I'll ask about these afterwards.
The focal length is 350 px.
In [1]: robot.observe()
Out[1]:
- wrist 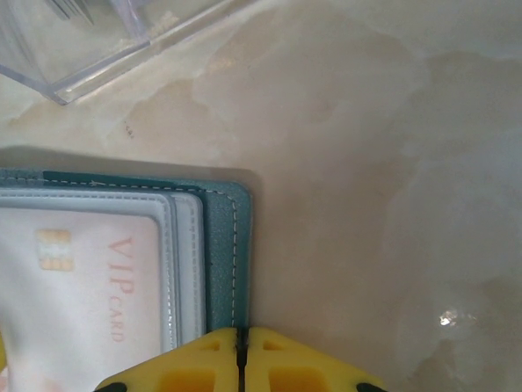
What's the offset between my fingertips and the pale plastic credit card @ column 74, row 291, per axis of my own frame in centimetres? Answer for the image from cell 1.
left: 4.4; up: 1.5; forward: 0.4

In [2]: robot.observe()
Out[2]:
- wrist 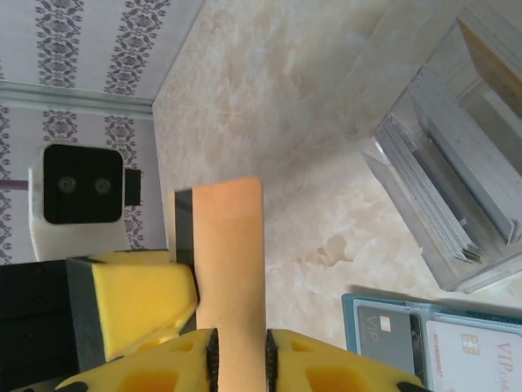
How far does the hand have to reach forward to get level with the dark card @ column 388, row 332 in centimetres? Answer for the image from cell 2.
12.7

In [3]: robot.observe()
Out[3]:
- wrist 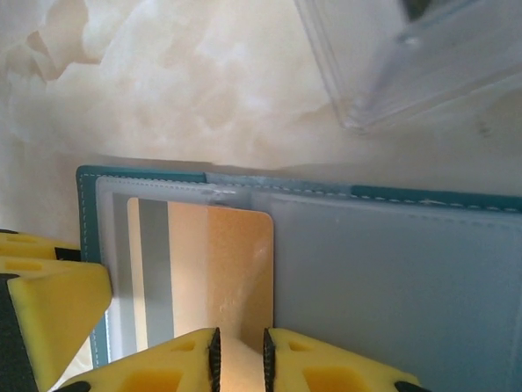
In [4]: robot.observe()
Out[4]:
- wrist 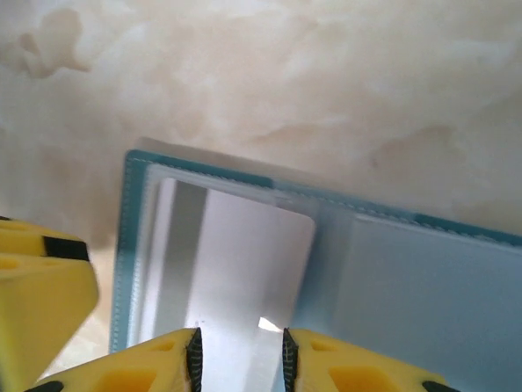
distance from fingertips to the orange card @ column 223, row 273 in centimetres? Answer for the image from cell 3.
2.1

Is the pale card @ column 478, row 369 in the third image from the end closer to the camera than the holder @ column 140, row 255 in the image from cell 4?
no

